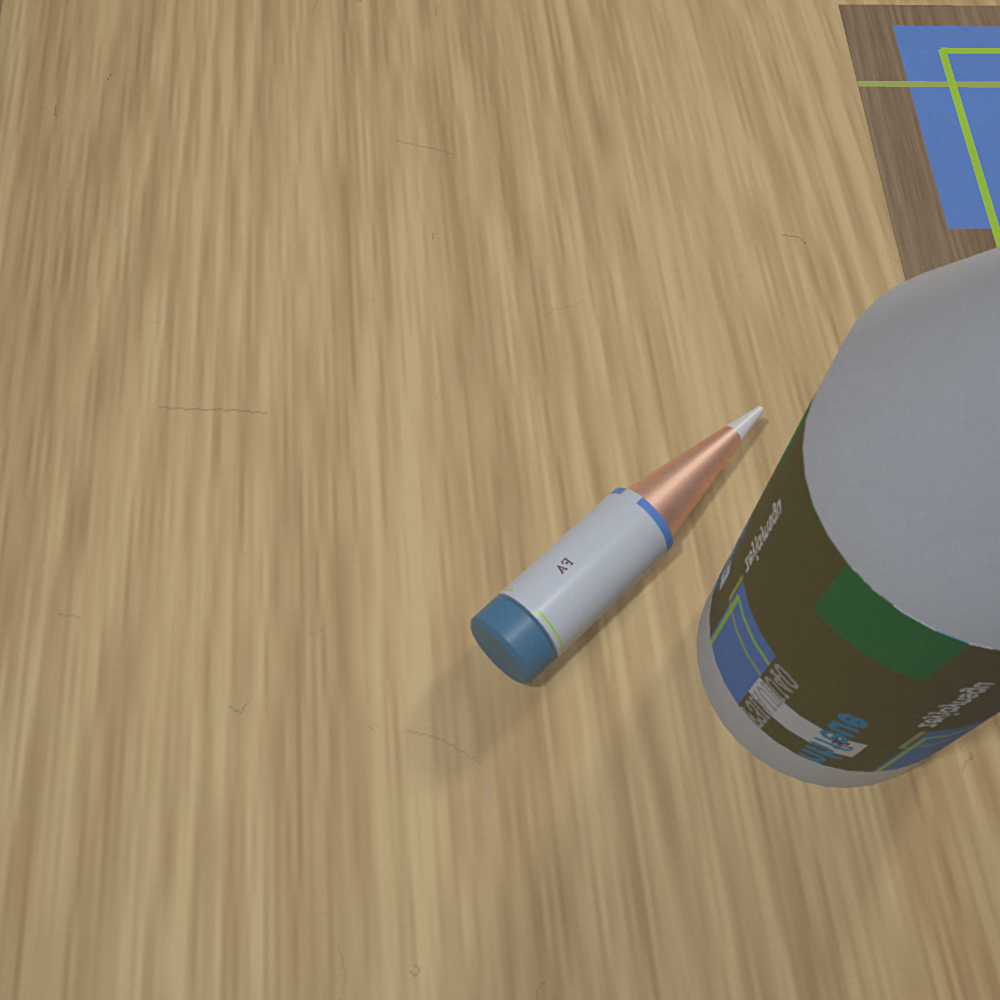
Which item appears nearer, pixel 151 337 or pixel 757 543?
pixel 757 543

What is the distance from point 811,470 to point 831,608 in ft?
0.076

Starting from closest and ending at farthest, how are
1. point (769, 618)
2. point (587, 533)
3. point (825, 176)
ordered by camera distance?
point (769, 618) → point (587, 533) → point (825, 176)

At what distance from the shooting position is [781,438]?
0.268 metres

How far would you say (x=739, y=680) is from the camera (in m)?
0.215

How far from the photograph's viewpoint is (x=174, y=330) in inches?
10.96

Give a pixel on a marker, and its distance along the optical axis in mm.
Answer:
(599, 559), 231 mm

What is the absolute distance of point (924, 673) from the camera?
6.50 inches

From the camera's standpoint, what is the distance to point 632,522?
23.6cm

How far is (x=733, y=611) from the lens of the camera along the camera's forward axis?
0.209 metres

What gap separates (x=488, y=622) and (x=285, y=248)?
0.420ft

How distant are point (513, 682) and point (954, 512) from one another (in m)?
0.121

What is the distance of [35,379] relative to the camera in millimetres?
270

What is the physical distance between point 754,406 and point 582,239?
0.223 feet

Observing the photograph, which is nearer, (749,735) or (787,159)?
(749,735)

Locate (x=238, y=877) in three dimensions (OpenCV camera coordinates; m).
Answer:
(-0.053, 0.076, 0.217)

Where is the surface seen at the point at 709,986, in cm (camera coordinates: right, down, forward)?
(4.1, 9.5, 21.0)

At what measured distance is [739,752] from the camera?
0.760 feet
